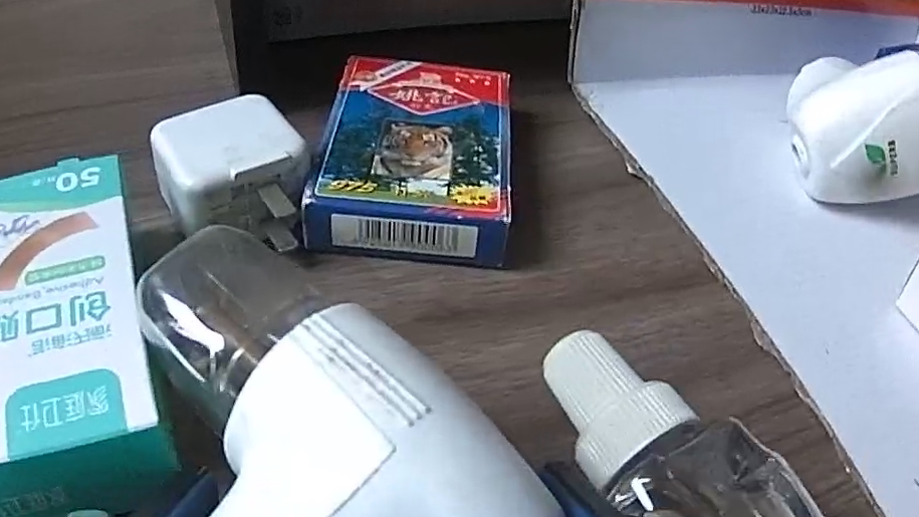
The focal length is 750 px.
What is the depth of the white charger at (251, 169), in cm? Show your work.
Physical span ≈ 4.6 cm
Edge pixels: (153, 153), (306, 178)
Span in the image = √((306 - 153)² + (178 - 153)²) = 155 px
Depth = focal length · physical span / span in the image = 750 · 4.6 / 155 = 22.3 cm
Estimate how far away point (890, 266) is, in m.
0.220
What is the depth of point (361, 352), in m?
0.128
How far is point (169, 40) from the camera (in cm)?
32.1
